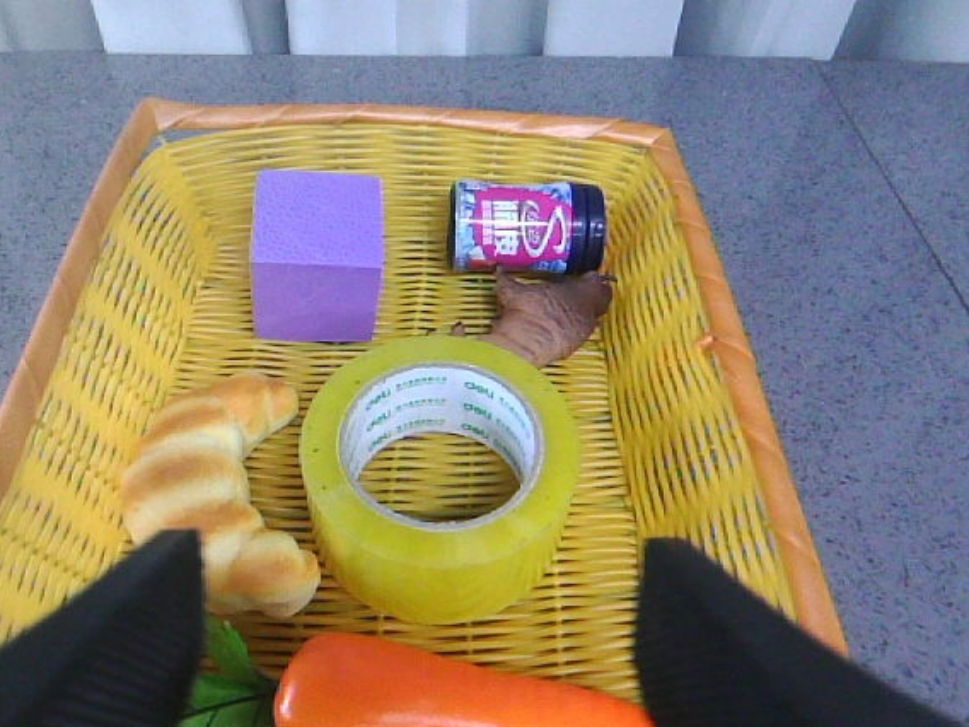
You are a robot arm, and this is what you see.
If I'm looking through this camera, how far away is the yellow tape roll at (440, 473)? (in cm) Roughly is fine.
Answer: 39
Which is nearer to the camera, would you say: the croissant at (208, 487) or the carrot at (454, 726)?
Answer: carrot
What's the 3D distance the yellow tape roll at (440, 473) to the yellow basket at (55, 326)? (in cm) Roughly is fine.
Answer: 18
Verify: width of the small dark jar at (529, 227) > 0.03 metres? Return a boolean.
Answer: true
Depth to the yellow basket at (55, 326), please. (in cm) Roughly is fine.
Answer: 34
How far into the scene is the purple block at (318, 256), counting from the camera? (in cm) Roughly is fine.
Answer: 38
